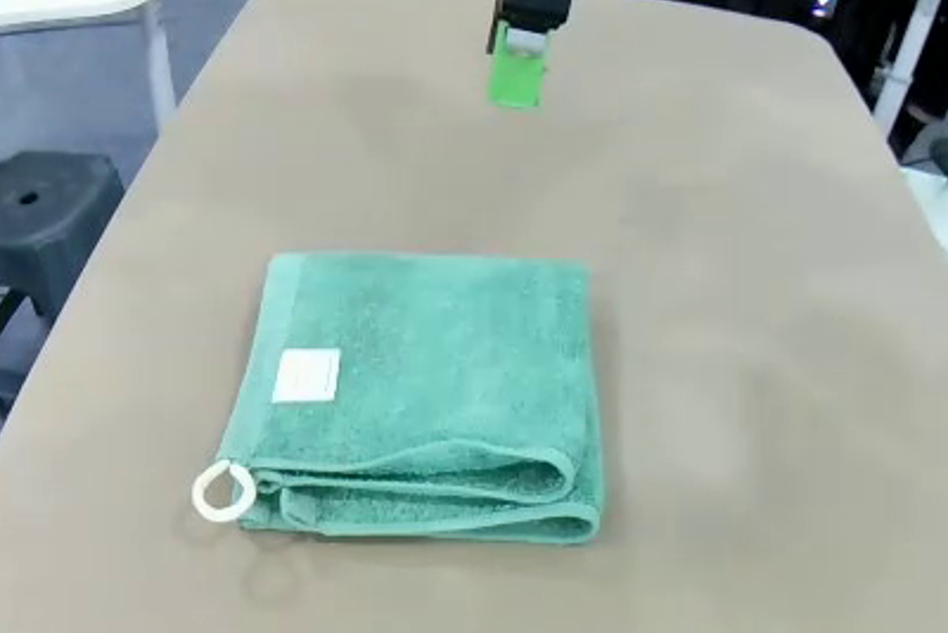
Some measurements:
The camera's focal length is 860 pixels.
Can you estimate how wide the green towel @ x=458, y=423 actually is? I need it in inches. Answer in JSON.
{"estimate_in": 7.1}

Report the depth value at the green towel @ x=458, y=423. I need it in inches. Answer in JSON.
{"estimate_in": 16.3}

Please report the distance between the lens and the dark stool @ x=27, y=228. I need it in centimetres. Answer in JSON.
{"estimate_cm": 121.8}

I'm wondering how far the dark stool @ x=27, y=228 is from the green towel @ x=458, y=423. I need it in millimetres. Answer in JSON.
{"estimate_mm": 1110}

